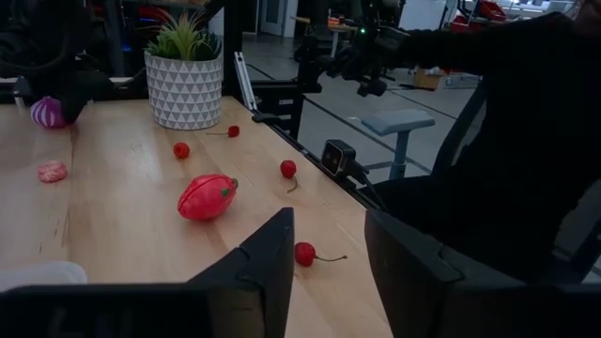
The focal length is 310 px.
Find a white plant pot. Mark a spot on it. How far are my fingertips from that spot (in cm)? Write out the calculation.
Where the fingertips would meet: at (330, 225), depth ≈ 11.0 cm
White plant pot: at (184, 81), depth ≈ 52.0 cm
Forward = object depth - fingertip depth = 52.0 - 11.0 = 41.0 cm
Right of the fingertips ≈ -21.3 cm
Down from the fingertips ≈ -17.5 cm
Straight-line distance = √(forward² + right² + down²) = √(41.0² + (-21.3)² + (-17.5)²) = 49.4 cm
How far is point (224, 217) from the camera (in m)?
0.365
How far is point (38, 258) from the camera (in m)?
0.279
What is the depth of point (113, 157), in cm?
45.1
